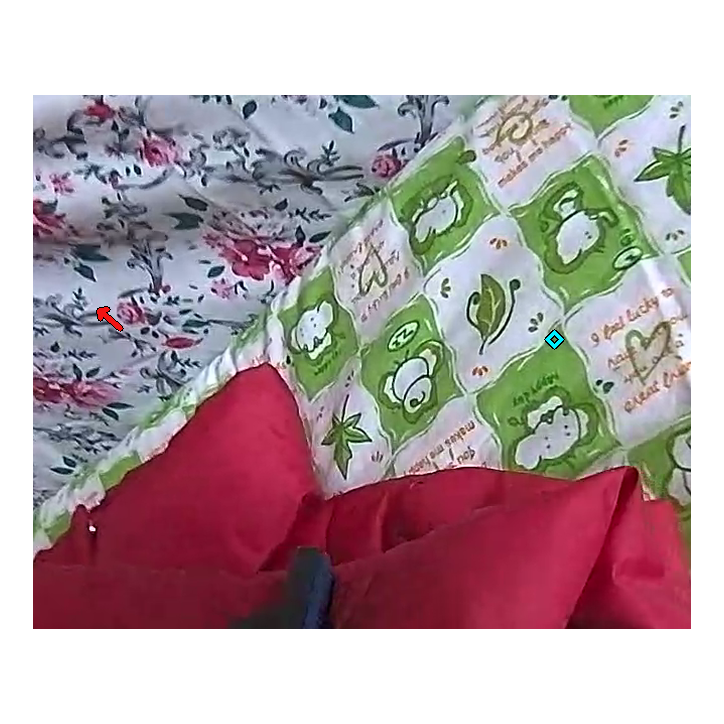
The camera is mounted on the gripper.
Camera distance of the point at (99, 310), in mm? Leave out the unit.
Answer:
295
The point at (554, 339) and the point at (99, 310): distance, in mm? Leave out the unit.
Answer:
221
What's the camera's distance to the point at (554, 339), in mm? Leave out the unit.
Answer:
191
